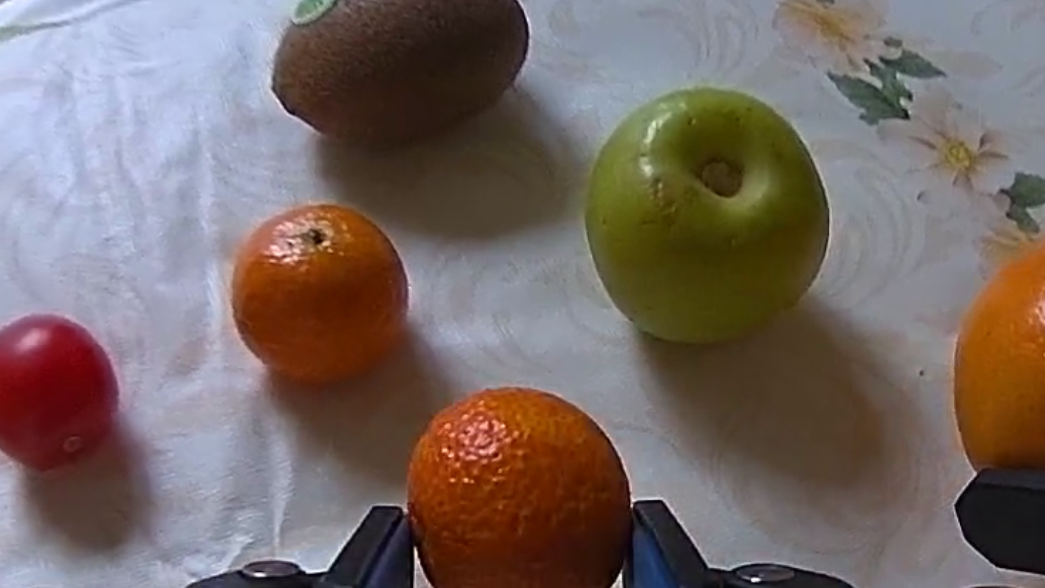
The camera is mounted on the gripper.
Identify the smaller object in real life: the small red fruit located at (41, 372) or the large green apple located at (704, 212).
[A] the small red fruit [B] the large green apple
A
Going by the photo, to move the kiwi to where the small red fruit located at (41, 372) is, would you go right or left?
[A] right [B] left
B
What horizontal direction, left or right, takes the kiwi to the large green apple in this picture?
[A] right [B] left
A
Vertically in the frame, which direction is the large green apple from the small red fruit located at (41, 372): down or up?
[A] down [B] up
B
